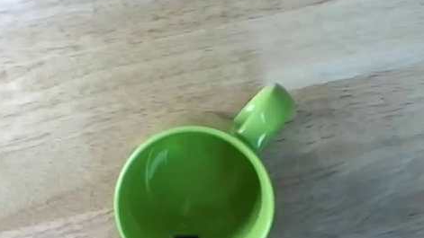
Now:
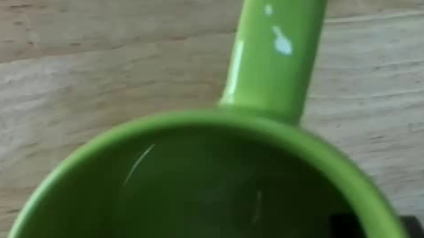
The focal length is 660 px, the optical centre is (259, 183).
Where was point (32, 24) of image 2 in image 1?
[395, 126]
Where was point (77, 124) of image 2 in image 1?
[418, 181]
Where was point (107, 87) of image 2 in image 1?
out of view
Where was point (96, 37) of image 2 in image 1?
out of view
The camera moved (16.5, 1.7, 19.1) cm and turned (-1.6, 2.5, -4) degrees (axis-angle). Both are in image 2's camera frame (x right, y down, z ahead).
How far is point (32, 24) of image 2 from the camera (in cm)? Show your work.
Same point in image 1: (395, 126)
Lens distortion: small
Without the rotation = (395, 126) rotated by (1.6, -2.5, 4) degrees = (370, 117)
Parallax in x = 370 - 32 = 338 px
Pixels from centre = 370 - 259 = 111 px
Depth = (focal length * move right - pixels from centre * move ahead) / parallax = (660 * 16.5 - 111 * 19.1) / 338 = (10890 - 2120.1) / 338 = 8769.9 / 338 = 25.9 cm
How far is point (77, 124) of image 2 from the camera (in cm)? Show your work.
Same point in image 1: (418, 181)
Lens distortion: small
Without the rotation = (418, 181) rotated by (1.6, -2.5, 4) degrees = (388, 173)
Parallax in x = 388 - 77 = 311 px
Pixels from centre = 388 - 259 = 129 px
Depth = (focal length * move right - pixels from centre * move ahead) / parallax = (660 * 16.5 - 129 * 19.1) / 311 = (10890 - 2463.9) / 311 = 8426.1 / 311 = 27.1 cm
